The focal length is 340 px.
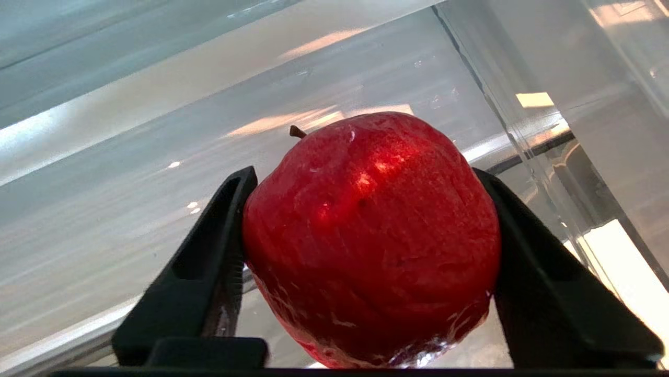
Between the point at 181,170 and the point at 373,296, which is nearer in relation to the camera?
the point at 373,296

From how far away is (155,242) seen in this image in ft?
0.601

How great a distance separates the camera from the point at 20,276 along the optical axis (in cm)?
17.7

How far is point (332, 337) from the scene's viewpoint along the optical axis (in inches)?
3.10

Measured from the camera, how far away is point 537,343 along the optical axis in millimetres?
77

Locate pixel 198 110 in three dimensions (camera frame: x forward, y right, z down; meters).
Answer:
(0.178, -0.072, -0.040)

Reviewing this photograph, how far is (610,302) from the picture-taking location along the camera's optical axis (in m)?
0.070

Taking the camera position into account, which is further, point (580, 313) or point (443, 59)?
point (443, 59)

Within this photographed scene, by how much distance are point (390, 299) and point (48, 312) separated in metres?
0.206

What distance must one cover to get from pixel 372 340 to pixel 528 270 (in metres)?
0.040

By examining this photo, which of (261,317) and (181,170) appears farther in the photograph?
(261,317)

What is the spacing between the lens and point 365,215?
3.02 inches

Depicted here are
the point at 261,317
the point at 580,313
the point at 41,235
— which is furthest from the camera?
the point at 261,317

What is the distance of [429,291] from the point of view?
74mm

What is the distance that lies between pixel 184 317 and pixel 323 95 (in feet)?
0.469

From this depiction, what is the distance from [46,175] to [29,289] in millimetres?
63

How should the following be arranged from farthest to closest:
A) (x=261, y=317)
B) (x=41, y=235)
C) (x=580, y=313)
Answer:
(x=261, y=317)
(x=41, y=235)
(x=580, y=313)

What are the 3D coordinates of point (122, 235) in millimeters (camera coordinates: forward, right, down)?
(180, -114, 26)

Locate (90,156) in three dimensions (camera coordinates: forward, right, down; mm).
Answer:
(174, -126, -16)

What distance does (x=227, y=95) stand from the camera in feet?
0.586

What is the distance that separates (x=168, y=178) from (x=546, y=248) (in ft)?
0.565

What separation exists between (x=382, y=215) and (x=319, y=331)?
31 millimetres

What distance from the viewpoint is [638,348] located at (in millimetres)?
60
